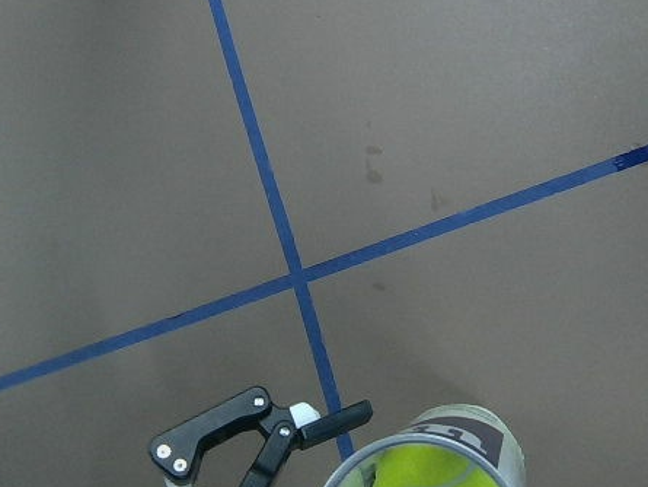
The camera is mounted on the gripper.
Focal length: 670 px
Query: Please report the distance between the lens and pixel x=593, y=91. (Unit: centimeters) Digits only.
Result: 44.0
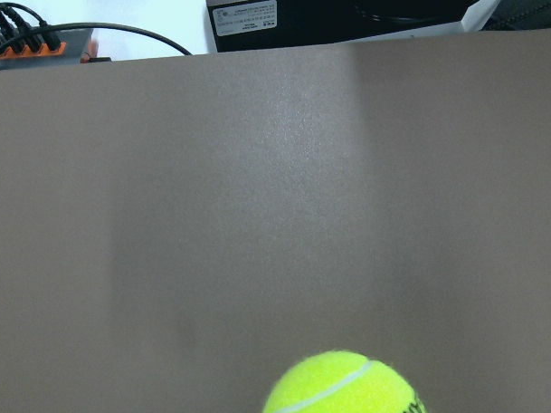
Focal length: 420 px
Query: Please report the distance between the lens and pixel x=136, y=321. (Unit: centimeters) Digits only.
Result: 21.4
